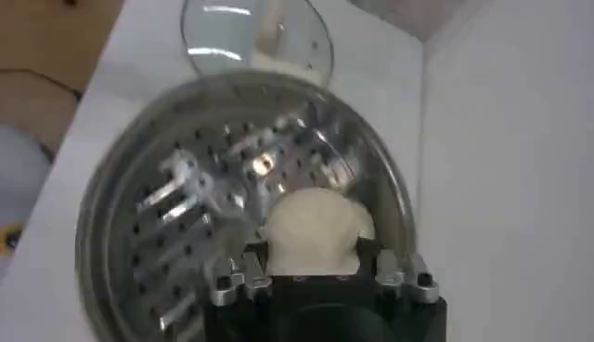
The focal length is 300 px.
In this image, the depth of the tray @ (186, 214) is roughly 301 mm.
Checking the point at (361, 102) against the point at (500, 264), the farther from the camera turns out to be the point at (361, 102).
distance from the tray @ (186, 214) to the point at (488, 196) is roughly 450 mm
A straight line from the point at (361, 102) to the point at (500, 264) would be 369 mm long.
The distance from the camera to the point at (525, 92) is 467 mm.
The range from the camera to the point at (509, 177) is 456 mm.
